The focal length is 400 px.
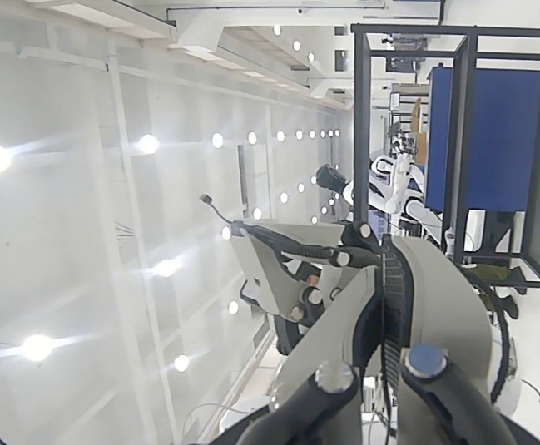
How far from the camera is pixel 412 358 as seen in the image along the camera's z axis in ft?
0.263

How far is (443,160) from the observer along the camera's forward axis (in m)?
1.703

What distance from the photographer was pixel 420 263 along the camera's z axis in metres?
0.099

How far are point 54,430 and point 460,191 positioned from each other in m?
4.909

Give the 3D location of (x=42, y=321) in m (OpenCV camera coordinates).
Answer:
(-2.296, 1.015, 4.529)

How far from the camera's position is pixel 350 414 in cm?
8.1

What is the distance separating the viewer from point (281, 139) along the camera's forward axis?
781.7 cm

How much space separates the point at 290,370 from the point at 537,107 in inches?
70.13

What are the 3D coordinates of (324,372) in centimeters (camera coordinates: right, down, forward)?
(1.3, 3.3, 8.6)

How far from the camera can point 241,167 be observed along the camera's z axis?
24.482 ft

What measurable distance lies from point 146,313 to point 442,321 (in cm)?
583.4

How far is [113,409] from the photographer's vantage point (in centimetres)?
506.5

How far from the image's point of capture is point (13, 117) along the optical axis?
450.1cm

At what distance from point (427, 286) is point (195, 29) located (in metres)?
6.284

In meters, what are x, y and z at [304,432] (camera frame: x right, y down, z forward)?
(0.007, 0.042, 0.076)

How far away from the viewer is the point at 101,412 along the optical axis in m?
4.935

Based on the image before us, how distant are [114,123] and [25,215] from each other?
1.535 m
